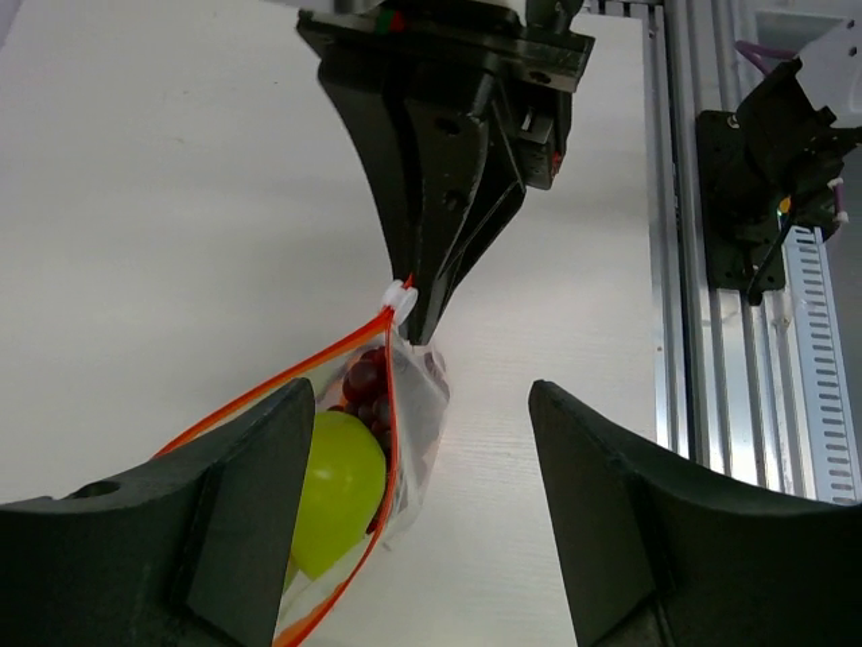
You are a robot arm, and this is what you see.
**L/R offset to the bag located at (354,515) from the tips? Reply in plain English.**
The lateral shift required before the jaws line up with the bag located at (354,515) is 3.8 centimetres left.

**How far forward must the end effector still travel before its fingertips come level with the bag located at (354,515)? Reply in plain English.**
For the fingertips to be even with the bag located at (354,515), the arm must advance 1.9 centimetres.

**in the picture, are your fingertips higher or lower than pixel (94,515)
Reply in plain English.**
In the picture, the fingertips appear higher than pixel (94,515).

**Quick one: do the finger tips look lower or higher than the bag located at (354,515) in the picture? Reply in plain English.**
In the picture, the finger tips appear higher than the bag located at (354,515).

